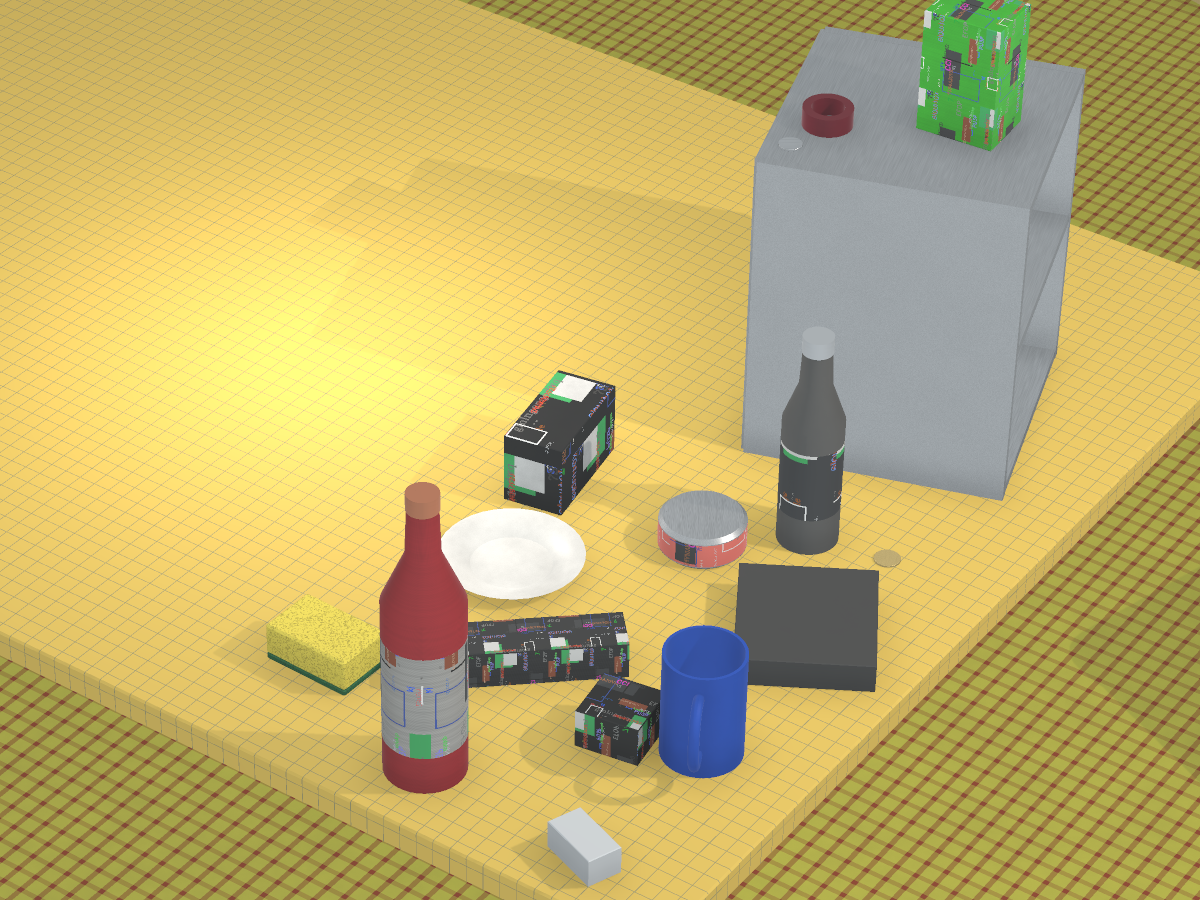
Prompt: Of pixel (587, 257) and the bottle near (424, 657), which is a longer way from the camera?
Response: pixel (587, 257)

Prompt: What's the distance from my viewpoint to the mug near (703, 701), in m? A rough figure will do.
Response: 3.5 m

Prompt: Estimate the true distance between pixel (734, 187) and the mug near (703, 701). I need it in m. A rough figure will do.
Response: 1.0 m

Prompt: Could you estimate how far pixel (734, 187) is from the camera, in m? A rough figure will do.
Response: 4.4 m

